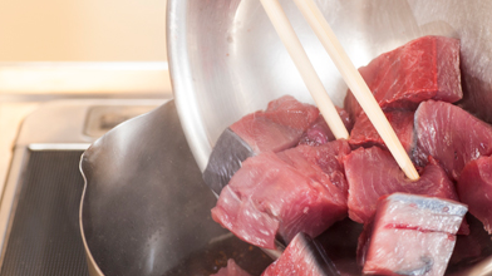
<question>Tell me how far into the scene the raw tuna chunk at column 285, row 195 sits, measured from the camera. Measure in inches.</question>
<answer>15.6</answer>
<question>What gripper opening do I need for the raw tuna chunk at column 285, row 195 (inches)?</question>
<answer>1.4</answer>
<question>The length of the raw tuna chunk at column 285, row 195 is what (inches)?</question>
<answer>2.0</answer>
